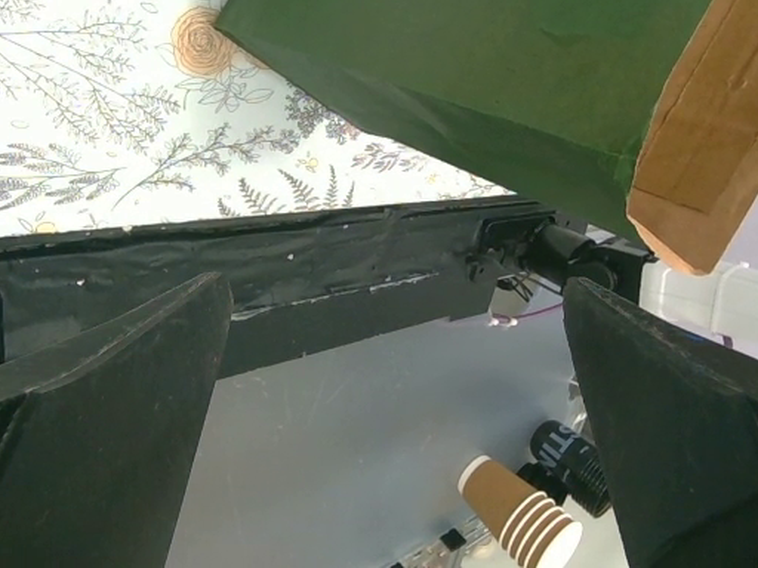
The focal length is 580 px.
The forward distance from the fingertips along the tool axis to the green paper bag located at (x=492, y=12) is 10 centimeters.
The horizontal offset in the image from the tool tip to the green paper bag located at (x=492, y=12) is 3 centimeters to the right.
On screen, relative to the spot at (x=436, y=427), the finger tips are higher.
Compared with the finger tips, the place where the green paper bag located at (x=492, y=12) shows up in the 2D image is higher.
